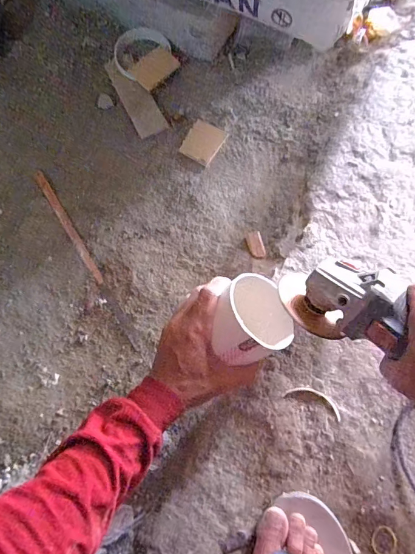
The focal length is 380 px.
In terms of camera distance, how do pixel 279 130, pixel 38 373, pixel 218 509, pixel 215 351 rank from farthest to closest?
pixel 279 130 > pixel 38 373 > pixel 218 509 > pixel 215 351

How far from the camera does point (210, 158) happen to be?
23.22 inches

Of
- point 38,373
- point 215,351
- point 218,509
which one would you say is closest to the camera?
point 215,351

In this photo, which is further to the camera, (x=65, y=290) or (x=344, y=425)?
(x=65, y=290)

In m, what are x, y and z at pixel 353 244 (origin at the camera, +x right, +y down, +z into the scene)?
(0.195, -0.043, 0.512)

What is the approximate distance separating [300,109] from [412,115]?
0.161 metres

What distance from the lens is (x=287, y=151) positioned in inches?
23.17

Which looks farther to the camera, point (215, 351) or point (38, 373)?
point (38, 373)

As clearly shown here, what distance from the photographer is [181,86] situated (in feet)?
2.018

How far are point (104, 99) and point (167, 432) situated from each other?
512 mm

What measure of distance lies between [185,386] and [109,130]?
16.79 inches

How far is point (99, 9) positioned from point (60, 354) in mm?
555

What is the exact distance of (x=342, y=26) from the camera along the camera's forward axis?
522mm

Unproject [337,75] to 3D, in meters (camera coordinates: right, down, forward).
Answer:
(0.211, -0.327, 0.622)

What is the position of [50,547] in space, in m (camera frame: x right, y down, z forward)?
(-0.119, 0.206, 0.292)

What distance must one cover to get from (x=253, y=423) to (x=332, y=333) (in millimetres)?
145

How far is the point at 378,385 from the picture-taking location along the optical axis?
472mm

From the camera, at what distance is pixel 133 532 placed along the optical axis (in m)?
0.461

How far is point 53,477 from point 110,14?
2.207ft

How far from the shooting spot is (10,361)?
528mm

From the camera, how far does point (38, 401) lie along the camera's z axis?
516 mm

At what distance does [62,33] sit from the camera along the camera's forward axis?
661mm

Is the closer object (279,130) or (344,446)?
(344,446)
